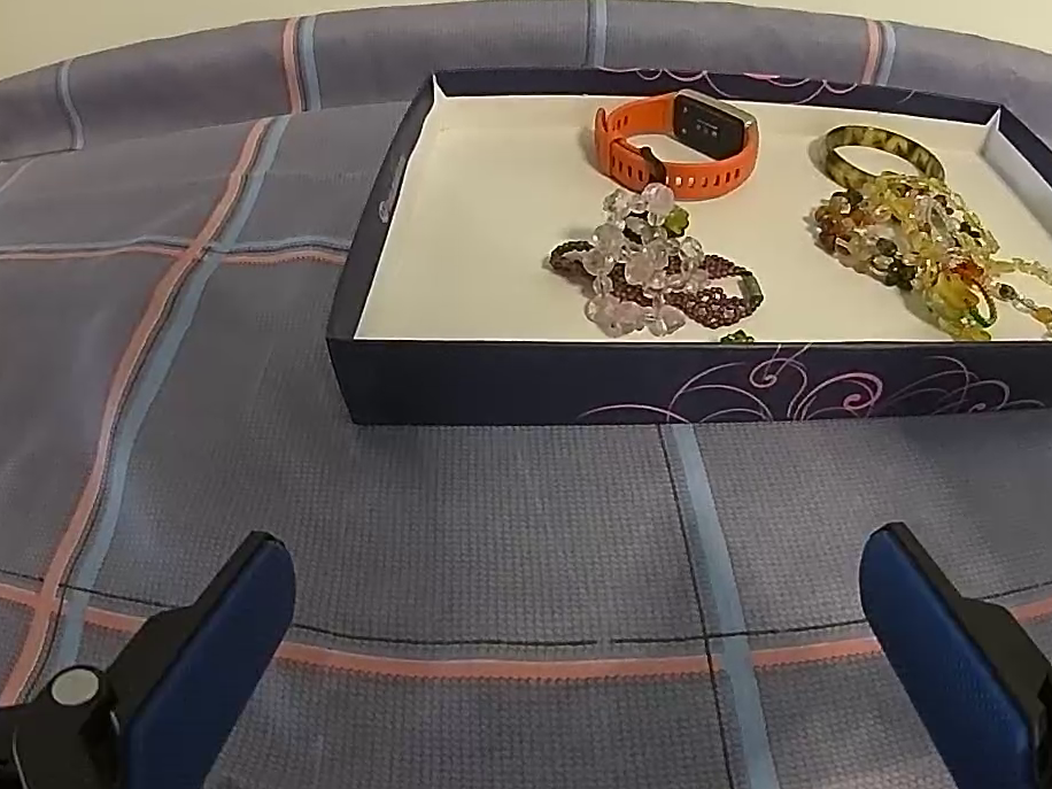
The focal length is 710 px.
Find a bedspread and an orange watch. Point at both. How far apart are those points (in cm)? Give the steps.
Bedspread: at (578, 764), depth ≈ 12.4 cm
Orange watch: at (698, 122), depth ≈ 29.9 cm
Gap in the image plane ≈ 18.9 cm
Depth gap = 29.9 - 12.4 = 17.5 cm
Total distance = √(gap in the image plane² + depth gap²) = √(18.9² + 17.5²) = 25.8 cm
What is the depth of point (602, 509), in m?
0.173
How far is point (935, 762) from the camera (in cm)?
11.9
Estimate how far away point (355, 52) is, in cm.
35.3
